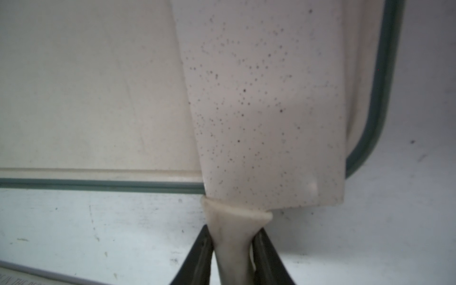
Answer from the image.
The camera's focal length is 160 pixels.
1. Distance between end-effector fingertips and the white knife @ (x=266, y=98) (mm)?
75 mm
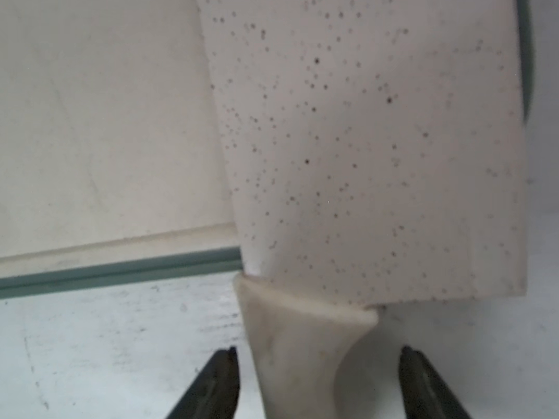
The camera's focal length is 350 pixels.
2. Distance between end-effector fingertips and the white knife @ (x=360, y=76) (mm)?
73 mm
